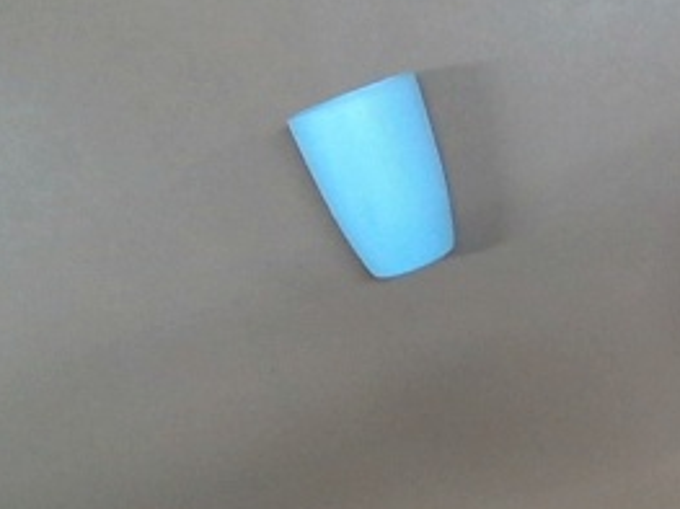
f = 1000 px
1. Estimate the camera's range to the surface at (360, 344). No need to be exact.
Around 26 in.
2. Give me the depth of the surface at (526, 179). No need to be exact.
24 in or so.
3. Tell me the distance between the surface at (526, 179) and the surface at (461, 14). No need to be exact.
Estimated: 4 in.
4. Estimate the camera's range to the surface at (461, 14). No need to be exact.
Roughly 24 in from the viewpoint.
5. Between the surface at (11, 228) and the surface at (244, 76), how far is it? No need to be exact.
I'd say 7 in.
